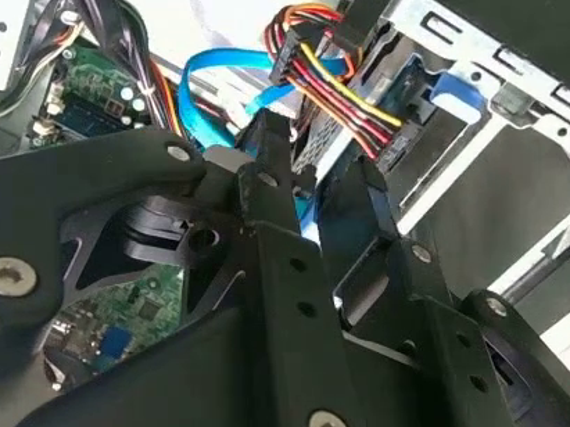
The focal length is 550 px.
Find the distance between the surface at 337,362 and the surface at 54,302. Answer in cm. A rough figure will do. 4 cm
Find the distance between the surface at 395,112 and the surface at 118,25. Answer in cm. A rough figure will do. 12 cm
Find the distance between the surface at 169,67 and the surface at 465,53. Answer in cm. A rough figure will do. 23 cm
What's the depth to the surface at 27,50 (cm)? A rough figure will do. 27 cm
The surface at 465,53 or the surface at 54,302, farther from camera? the surface at 465,53
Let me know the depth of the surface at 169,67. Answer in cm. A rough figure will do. 35 cm
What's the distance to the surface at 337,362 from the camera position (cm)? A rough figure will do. 8 cm
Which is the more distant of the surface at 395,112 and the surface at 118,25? the surface at 118,25
